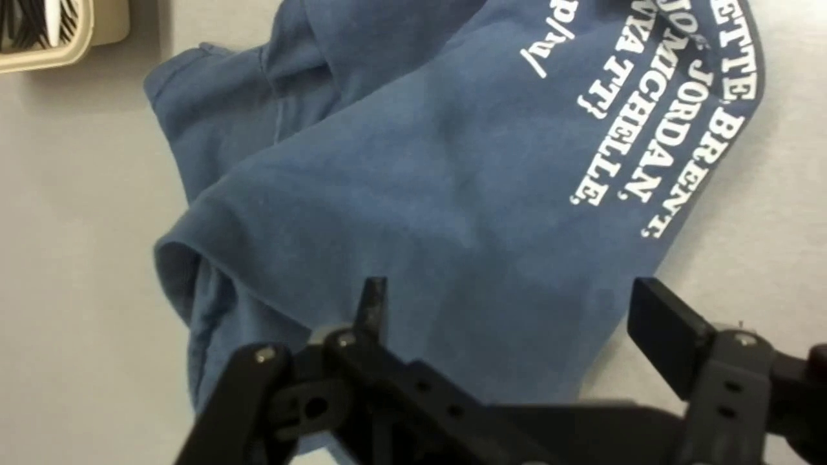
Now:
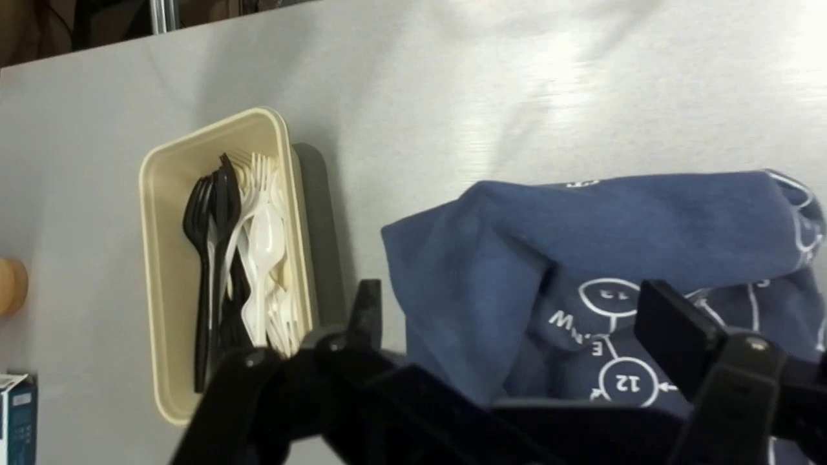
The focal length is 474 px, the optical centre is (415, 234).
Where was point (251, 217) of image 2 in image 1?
out of view
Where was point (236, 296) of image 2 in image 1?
out of view
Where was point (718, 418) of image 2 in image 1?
on the gripper
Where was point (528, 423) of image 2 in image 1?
on the gripper
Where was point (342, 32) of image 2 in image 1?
out of view
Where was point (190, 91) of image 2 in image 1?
out of view
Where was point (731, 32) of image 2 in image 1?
out of view
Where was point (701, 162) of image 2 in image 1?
out of view
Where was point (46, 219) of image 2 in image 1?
out of view
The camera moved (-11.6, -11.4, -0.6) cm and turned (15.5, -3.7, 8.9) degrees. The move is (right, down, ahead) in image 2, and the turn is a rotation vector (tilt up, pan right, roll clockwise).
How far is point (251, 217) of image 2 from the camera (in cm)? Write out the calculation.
Same point in image 1: out of view, so can't triangulate
Depth ≈ 37.8 cm
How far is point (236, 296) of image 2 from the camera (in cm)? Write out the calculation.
Same point in image 1: out of view, so can't triangulate
Depth ≈ 37.9 cm
